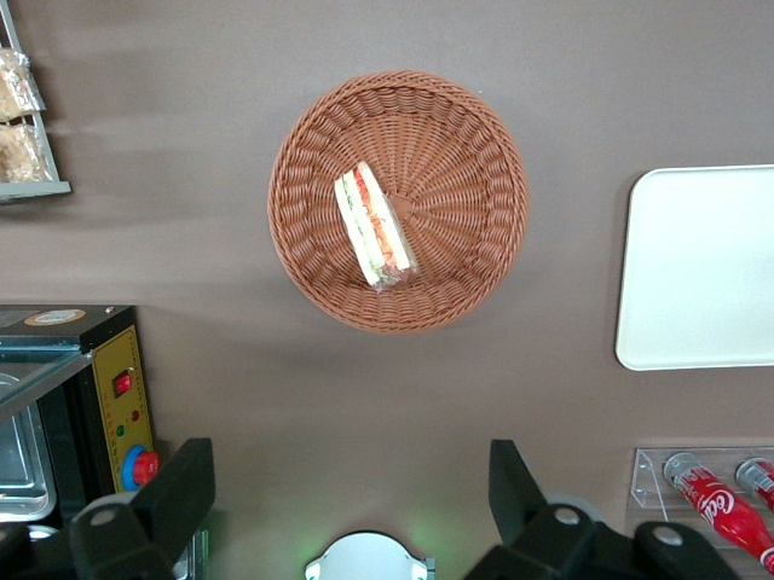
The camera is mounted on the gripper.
[INFO] jaw tip to the sandwich near (373, 227) distance: 13.9 inches.
